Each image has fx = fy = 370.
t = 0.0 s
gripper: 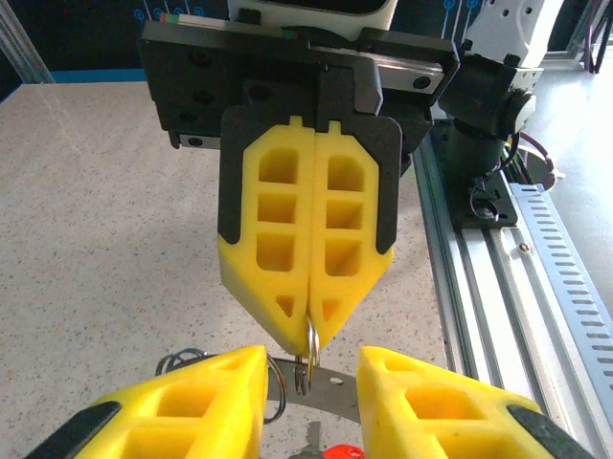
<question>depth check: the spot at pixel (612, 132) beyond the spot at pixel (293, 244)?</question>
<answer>Yes.</answer>
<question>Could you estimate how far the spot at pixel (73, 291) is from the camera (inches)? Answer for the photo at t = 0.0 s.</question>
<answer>15.2 inches.</answer>
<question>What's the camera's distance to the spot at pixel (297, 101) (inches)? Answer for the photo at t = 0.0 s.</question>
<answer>4.2 inches.</answer>
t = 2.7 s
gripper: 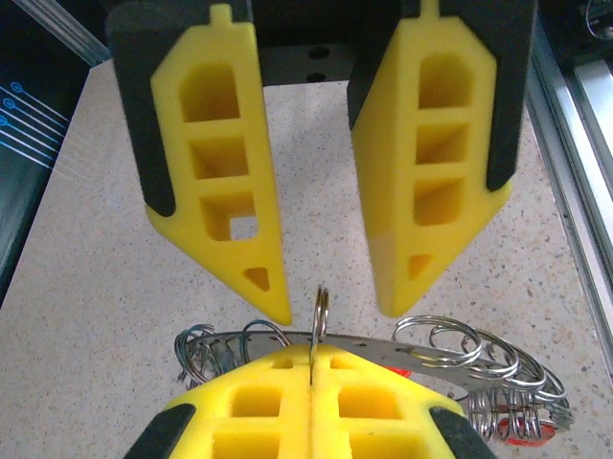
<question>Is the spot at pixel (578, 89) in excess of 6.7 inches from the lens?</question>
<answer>Yes.</answer>
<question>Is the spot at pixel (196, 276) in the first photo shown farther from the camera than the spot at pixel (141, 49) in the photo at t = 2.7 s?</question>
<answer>Yes.</answer>
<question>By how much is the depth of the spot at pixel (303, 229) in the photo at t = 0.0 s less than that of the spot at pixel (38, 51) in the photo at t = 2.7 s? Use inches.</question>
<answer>23.0 inches.</answer>
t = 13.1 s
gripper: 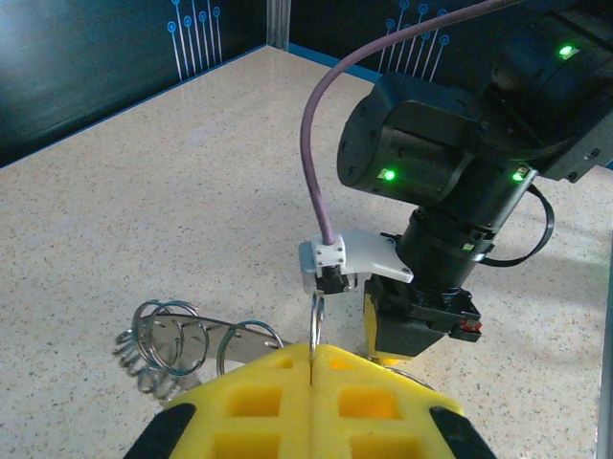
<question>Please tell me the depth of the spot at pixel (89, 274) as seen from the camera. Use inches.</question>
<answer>14.9 inches.</answer>
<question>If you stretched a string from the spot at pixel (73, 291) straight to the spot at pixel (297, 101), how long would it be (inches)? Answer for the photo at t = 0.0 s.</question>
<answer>15.0 inches.</answer>
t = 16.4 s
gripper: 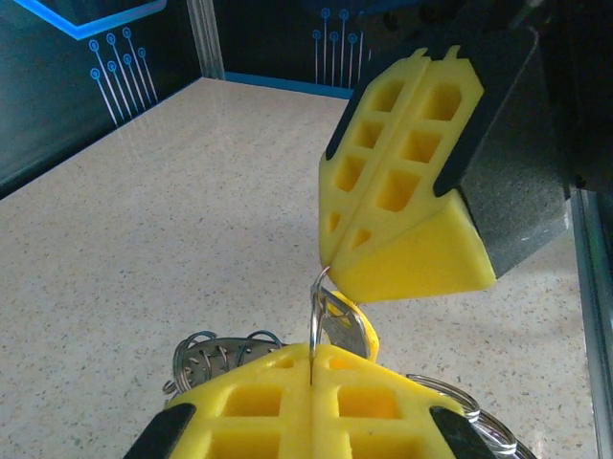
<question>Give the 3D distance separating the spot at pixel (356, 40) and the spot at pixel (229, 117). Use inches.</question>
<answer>11.0 inches.</answer>
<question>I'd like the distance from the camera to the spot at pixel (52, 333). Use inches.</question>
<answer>13.7 inches.</answer>
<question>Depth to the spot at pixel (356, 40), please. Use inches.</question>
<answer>27.4 inches.</answer>
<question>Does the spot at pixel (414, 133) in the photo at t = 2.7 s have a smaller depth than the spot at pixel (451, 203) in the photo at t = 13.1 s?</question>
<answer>Yes.</answer>
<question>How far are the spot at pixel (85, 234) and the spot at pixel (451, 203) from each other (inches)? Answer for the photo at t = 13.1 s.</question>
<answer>15.1 inches.</answer>
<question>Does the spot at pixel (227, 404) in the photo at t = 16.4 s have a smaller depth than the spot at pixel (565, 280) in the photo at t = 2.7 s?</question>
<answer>Yes.</answer>
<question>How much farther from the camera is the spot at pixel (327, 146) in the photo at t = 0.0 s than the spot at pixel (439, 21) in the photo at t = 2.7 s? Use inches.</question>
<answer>1.5 inches.</answer>
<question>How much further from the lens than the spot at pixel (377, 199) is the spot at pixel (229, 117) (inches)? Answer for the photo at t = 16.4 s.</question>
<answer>22.6 inches.</answer>
